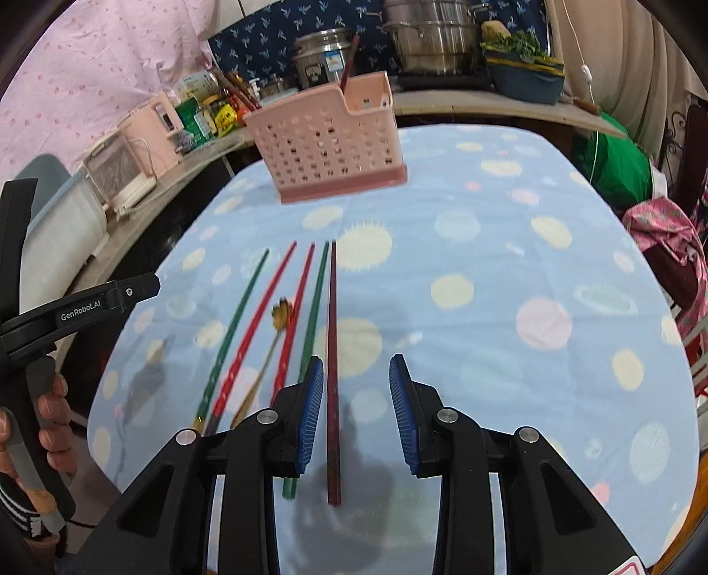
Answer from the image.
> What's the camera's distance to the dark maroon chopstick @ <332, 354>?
202 millimetres
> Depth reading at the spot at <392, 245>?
257 millimetres
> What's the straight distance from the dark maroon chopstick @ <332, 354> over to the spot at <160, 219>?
638 millimetres
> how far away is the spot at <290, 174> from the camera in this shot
337 millimetres
